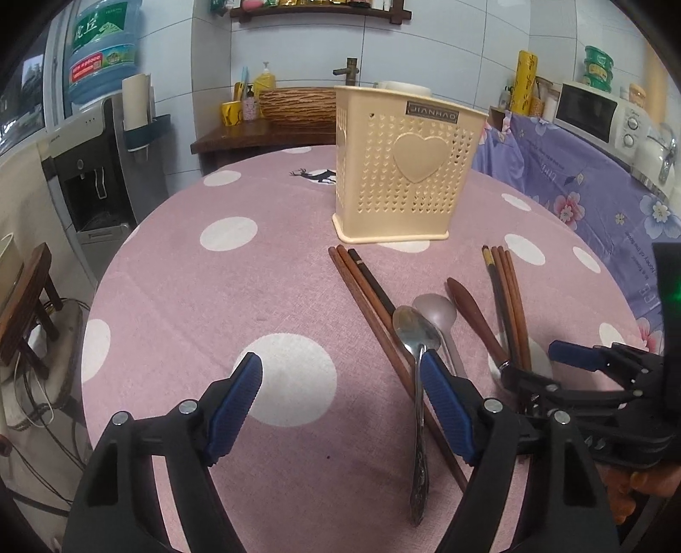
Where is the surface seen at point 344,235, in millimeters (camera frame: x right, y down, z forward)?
(4, -52, 268)

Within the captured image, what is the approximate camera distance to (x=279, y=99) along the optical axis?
25.50 inches

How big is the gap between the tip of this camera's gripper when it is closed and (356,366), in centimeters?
4.4

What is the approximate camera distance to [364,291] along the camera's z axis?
21.3 centimetres

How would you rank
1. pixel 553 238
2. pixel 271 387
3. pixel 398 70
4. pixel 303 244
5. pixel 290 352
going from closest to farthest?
pixel 271 387
pixel 290 352
pixel 303 244
pixel 553 238
pixel 398 70

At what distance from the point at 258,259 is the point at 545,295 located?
0.316m

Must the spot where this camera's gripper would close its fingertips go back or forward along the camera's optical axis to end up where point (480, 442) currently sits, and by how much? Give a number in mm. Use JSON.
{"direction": "back", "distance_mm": 74}

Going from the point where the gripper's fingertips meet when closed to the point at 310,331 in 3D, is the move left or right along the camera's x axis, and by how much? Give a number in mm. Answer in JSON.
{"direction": "left", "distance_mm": 22}

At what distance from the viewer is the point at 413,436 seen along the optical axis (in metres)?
0.134

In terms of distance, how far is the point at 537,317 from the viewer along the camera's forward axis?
20.7 centimetres

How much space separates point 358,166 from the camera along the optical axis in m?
0.209

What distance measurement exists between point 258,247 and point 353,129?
147 millimetres

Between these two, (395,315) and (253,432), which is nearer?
(253,432)

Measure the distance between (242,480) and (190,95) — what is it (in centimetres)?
98.2

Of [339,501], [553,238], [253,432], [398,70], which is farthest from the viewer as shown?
[398,70]

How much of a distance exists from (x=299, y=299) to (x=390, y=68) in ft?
3.998

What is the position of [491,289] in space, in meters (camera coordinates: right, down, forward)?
(0.150, 0.004, 0.231)

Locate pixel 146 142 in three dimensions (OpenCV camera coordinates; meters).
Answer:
(-0.558, -0.410, 0.507)

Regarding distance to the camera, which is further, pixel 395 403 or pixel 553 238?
pixel 553 238

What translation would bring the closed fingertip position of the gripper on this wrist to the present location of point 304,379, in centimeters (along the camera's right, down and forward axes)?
(-2.3, 2.6, 2.9)

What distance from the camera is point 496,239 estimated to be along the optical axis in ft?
0.991

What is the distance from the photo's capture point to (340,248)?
0.250 meters

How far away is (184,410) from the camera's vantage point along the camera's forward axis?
6.6 cm

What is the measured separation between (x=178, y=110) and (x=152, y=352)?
88.5 centimetres

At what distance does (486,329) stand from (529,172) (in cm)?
100.8

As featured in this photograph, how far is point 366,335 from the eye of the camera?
18.8 centimetres

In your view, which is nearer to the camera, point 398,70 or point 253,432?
point 253,432
